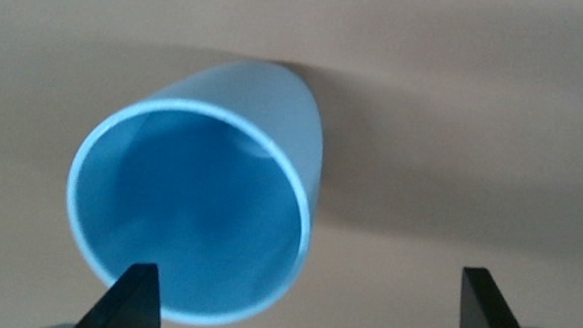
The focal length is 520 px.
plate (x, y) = Plate not found
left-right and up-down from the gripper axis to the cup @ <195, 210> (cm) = left by 5 / up by 0
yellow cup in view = False
